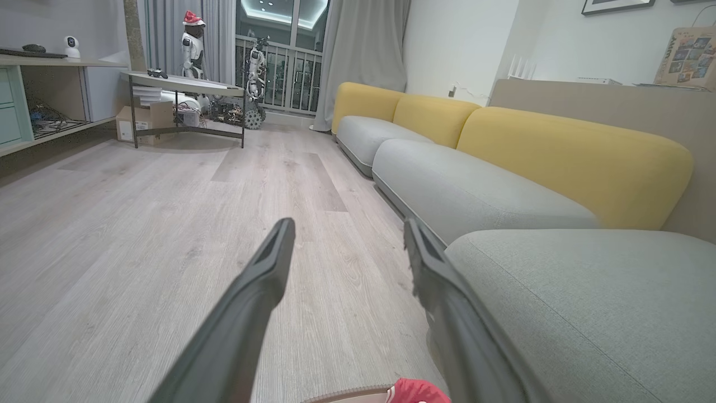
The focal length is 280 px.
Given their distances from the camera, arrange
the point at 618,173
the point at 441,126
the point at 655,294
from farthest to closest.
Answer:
the point at 441,126 → the point at 618,173 → the point at 655,294

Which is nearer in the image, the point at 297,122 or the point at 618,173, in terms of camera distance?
the point at 618,173

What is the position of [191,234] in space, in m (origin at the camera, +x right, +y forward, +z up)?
(-0.622, 1.020, -0.163)

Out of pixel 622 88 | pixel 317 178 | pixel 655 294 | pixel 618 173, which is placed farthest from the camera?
pixel 317 178

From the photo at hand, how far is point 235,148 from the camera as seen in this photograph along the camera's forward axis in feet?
7.082

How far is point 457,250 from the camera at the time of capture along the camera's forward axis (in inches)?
25.56

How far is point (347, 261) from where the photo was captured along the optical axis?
40.54 inches

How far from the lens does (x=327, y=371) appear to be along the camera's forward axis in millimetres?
622

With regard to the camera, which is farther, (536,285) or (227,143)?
(227,143)

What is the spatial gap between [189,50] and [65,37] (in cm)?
116.9

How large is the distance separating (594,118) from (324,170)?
161.8cm

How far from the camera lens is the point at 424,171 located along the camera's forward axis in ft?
4.218

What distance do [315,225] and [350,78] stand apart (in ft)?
8.624

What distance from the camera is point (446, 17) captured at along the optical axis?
2724mm

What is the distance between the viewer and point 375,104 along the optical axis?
9.379ft

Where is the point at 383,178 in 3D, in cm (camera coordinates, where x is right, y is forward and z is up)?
(16.9, 167.8, 8.3)

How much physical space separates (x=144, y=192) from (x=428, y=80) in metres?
2.715

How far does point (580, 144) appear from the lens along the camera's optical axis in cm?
116.1

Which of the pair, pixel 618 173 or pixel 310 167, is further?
pixel 310 167

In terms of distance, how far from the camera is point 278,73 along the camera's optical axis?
3521 millimetres

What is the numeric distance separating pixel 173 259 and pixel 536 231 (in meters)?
1.098

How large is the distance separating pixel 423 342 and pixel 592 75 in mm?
1868

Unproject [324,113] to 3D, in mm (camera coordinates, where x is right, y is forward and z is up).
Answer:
(-401, 3447, 990)
